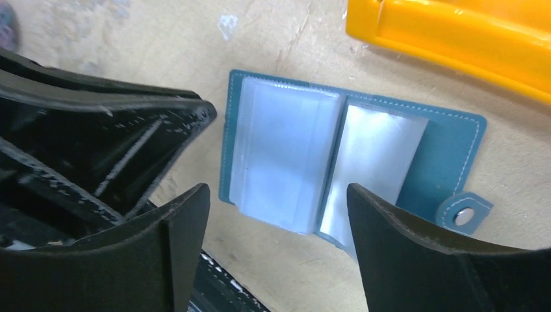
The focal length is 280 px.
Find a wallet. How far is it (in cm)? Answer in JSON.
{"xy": [318, 138], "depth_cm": 17.8}
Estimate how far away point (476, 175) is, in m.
0.157
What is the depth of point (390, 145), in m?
0.160
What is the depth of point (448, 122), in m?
0.157
